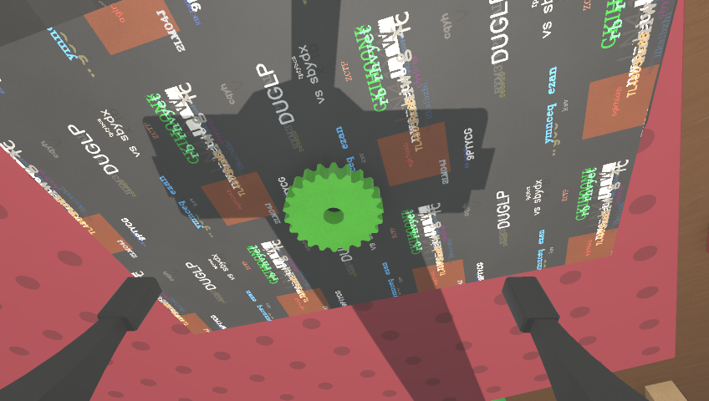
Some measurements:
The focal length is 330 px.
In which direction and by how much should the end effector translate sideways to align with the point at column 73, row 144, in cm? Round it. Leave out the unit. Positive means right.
-10

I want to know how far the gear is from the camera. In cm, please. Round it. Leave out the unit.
13

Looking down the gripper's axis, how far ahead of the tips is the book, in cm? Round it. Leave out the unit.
5

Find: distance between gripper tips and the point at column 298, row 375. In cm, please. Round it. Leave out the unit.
26

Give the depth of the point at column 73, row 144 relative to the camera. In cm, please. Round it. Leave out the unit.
13

